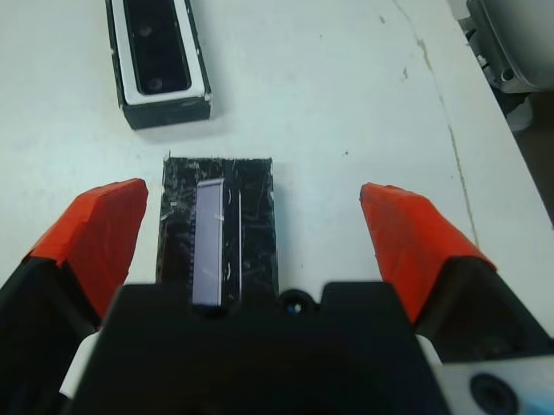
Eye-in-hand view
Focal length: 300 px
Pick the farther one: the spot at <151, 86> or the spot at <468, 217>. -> It would be the spot at <468, 217>.
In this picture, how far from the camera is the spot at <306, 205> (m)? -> The spot at <306, 205> sits about 0.178 m away.
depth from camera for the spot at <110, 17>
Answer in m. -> Looks like 0.175 m.
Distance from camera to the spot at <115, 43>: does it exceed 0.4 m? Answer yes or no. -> no
